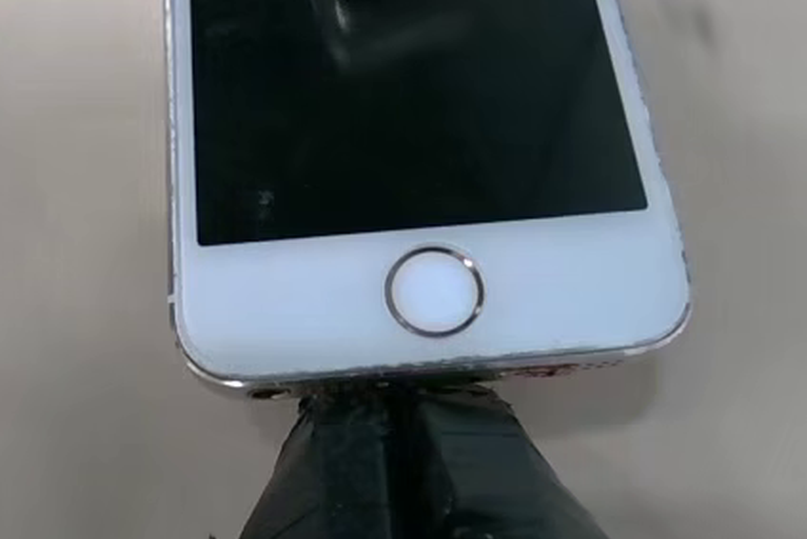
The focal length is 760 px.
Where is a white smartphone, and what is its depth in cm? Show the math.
Pixel: (419, 185)
Endpoints: (172, 135), (649, 129)
Apparent size = √((649 - 172)² + (135 - 129)²) = 477 px
Physical size ≈ 5.7 cm
Distance from the camera = focal length × physical size / apparent size = 760 × 5.7 / 477 = 9.1 cm
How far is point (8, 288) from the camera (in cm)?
10.2
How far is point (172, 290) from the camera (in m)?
0.087
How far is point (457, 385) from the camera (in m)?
0.089
